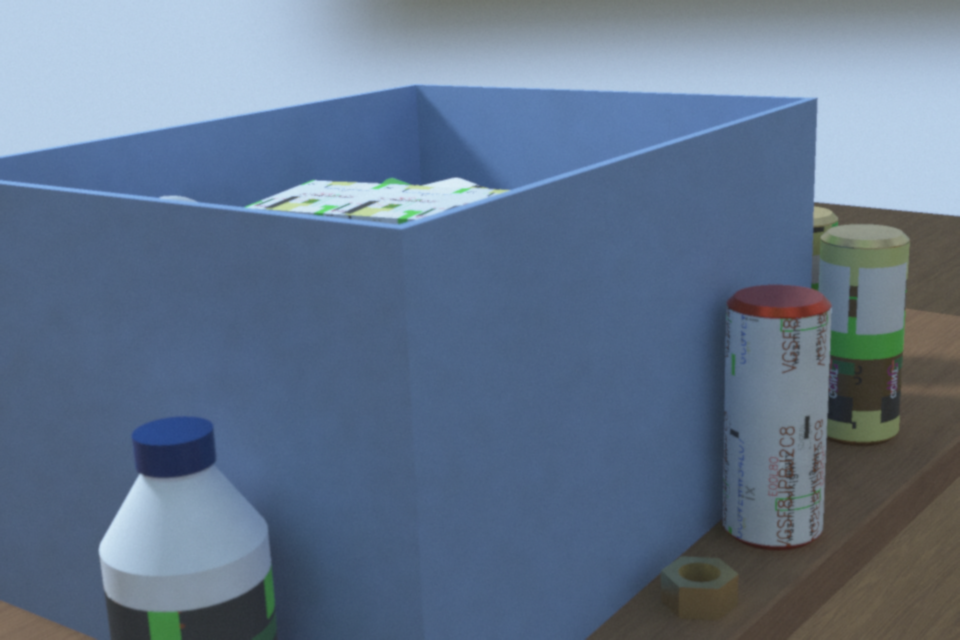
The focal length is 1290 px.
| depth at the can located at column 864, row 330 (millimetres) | 792 |
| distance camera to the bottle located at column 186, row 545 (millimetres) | 468 |
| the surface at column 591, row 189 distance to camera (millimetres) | 554 |
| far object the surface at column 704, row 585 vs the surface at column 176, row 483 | surface at column 704, row 585 |
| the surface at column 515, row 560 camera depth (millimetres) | 541 |
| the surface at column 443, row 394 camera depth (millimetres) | 482 |
